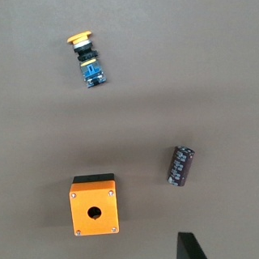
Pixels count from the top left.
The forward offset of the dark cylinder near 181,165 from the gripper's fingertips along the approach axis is 14in.
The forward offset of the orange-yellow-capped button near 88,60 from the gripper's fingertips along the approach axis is 12in.
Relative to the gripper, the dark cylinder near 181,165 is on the right.
